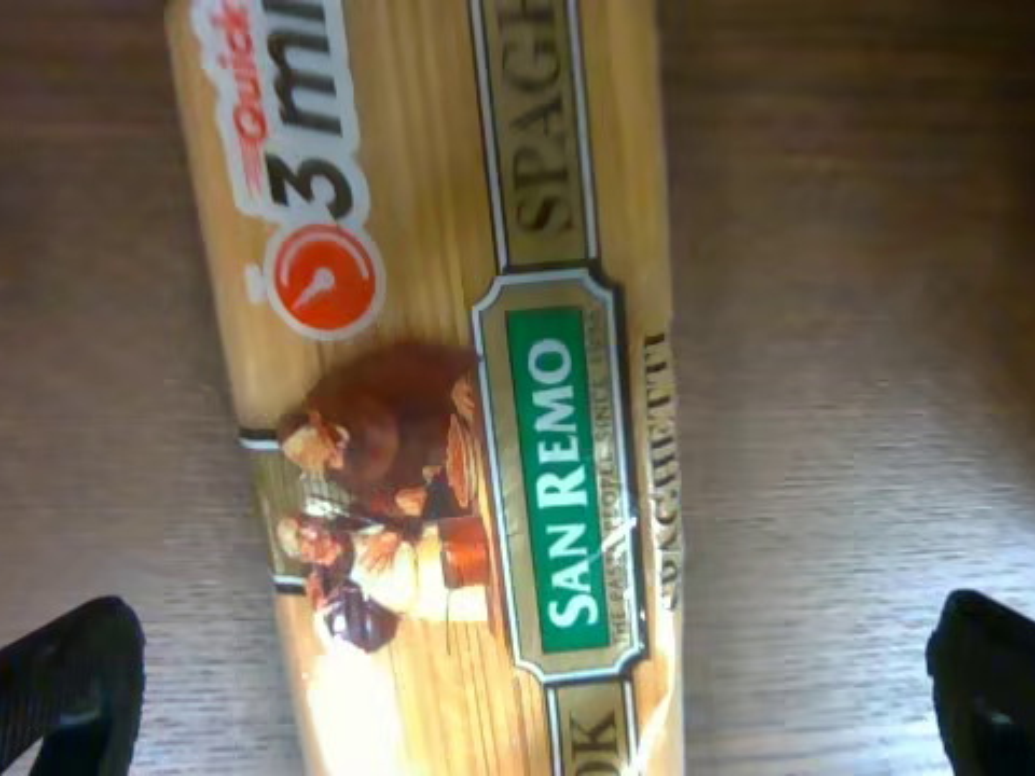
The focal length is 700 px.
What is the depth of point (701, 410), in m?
0.157
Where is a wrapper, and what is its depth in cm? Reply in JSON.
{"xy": [421, 132], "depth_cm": 11.2}
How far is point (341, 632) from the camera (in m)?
0.133
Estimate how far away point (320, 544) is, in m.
0.129
